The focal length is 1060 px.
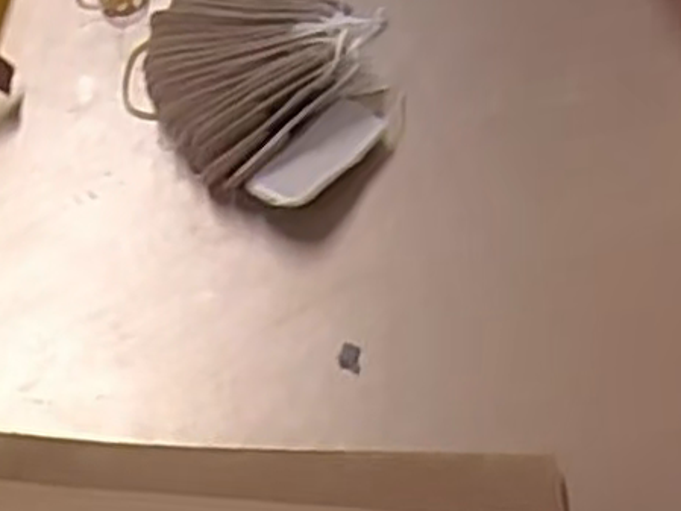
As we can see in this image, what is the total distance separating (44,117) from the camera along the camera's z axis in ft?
1.487

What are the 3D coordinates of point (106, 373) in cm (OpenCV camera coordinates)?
(-8.8, 4.5, 39.8)

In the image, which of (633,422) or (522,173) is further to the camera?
(522,173)

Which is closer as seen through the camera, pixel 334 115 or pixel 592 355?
pixel 592 355

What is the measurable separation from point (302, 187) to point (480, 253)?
0.246ft

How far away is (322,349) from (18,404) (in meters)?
0.116

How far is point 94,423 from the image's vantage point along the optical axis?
388 mm

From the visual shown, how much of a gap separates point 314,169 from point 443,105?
75 mm

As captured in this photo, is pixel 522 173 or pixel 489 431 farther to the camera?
pixel 522 173

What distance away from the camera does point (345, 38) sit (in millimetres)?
434

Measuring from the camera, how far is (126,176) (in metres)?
0.440

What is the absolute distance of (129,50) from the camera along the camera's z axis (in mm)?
465

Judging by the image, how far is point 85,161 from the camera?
17.33 inches

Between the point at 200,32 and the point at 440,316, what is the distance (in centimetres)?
15.3

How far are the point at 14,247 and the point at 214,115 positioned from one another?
3.91 inches

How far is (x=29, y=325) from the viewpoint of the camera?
1.328 ft

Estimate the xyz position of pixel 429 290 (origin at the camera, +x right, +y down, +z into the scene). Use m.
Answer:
(0.034, 0.013, 0.421)

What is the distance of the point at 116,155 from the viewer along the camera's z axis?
444mm

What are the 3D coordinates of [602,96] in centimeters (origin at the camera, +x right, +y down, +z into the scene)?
(11.3, -7.0, 47.0)

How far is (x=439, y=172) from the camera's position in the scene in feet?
1.462
